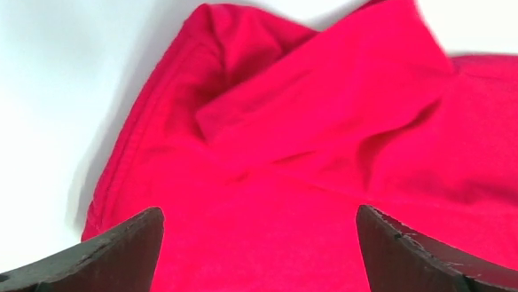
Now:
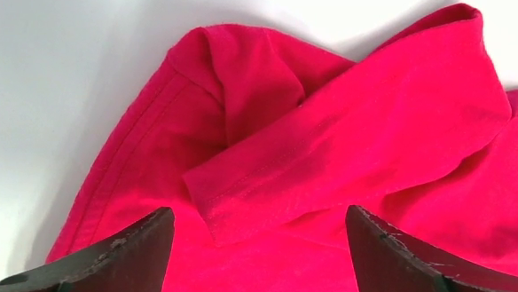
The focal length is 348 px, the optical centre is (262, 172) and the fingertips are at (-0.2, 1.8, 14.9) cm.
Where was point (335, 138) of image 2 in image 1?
[308, 89]
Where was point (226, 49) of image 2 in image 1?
[224, 20]
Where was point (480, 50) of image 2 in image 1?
[417, 19]
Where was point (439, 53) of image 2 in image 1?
[385, 23]
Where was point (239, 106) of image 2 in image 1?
[234, 61]
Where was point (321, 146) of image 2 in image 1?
[297, 94]
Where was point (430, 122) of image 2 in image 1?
[386, 79]
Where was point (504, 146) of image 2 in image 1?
[454, 101]
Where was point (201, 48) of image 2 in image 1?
[206, 19]
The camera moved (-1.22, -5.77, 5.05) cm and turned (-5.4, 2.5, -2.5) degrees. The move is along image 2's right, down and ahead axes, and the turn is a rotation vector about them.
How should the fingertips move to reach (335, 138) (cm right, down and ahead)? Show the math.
Same point in image 1: (308, 89)
Lens distortion: small
Without the rotation = (308, 89) rotated by (5.4, -2.5, 2.5) degrees = (298, 56)
Disparity in y = 56 - 138 = -82 px
Pixels from centre = 56 - 172 = -116 px
Depth = (focal length * move down - pixels from centre * move ahead) / disparity = (348 * (-5.77) - (-116) * 5.05) / (-82) = (-2007.96 - (-585.8)) / (-82) = -1422.16 / (-82) = 17.3 cm
Right of the camera = (x - centre x) * depth / focal length = (335 - 262) * 17.3 / 348 = 3.6 cm
Down from the camera = (y - centre y) * depth / focal length = (138 - 172) * 17.3 / 348 = -1.7 cm
Offset = (right, down, depth) - fingertips = (3.6, -1.7, 17.3) - (-0.2, 1.8, 14.9) = (3.8, -3.5, 2.4) cm
Would closing now pinch that exact spot? no
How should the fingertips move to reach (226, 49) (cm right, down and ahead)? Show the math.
Same point in image 1: (224, 20)
Lens distortion: small
Without the rotation = (224, 20) rotated by (5.4, -2.5, 2.5) degrees = (214, -24)
Disparity in y = -24 - 49 = -73 px
Pixels from centre = -24 - 172 = -196 px
Depth = (focal length * move down - pixels from centre * move ahead) / disparity = (348 * (-5.77) - (-196) * 5.05) / (-73) = (-2007.96 - (-989.8)) / (-73) = -1018.16 / (-73) = 13.9 cm
Right of the camera = (x - centre x) * depth / focal length = (226 - 262) * 13.9 / 348 = -1.4 cm
Down from the camera = (y - centre y) * depth / focal length = (49 - 172) * 13.9 / 348 = -4.9 cm
Offset = (right, down, depth) - fingertips = (-1.4, -4.9, 13.9) - (-0.2, 1.8, 14.9) = (-1.2, -6.7, -1.0) cm
Would closing now pinch that exact spot? no
